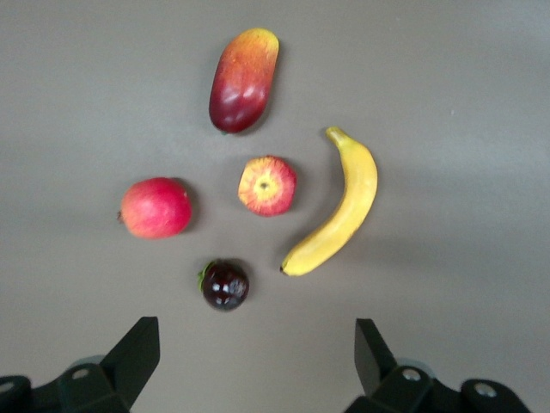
What's the real length of the mango at column 245, row 79, longest dimension (meters)? Answer: 0.115
How far apart, point to point, are the mango at column 245, row 79 and the apple at column 267, row 184 (meters)? Answer: 0.116
Give me the depth of the banana at column 355, row 206. (Unit: meters) Answer: 0.388
the apple at column 267, row 184, width
(Unit: meters) Answer: 0.061
Could you tell me whether the mango at column 245, row 79 would fit into a gap 0.03 meters wide? Answer: No
